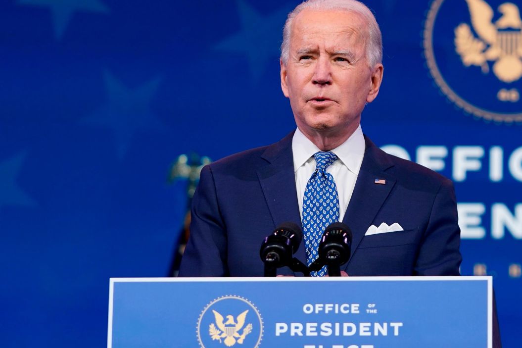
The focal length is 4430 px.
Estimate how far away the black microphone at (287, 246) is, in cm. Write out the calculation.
Opposite edges: (276, 228), (276, 275)
Actual size across the view: about 8.3 cm
Size in pixels = 275 - 228 = 47 px
Distance = focal length * actual size / size in pixels = 4430 * 8.3 / 47 = 782.3 cm
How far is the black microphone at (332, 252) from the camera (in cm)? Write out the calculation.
Opposite edges: (348, 227), (327, 275)
Actual size across the view: about 9.1 cm
Size in pixels = sqrt((348 - 327)^2 + (275 - 227)^2) = 52 px
Distance = focal length * actual size / size in pixels = 4430 * 9.1 / 52 = 775.2 cm
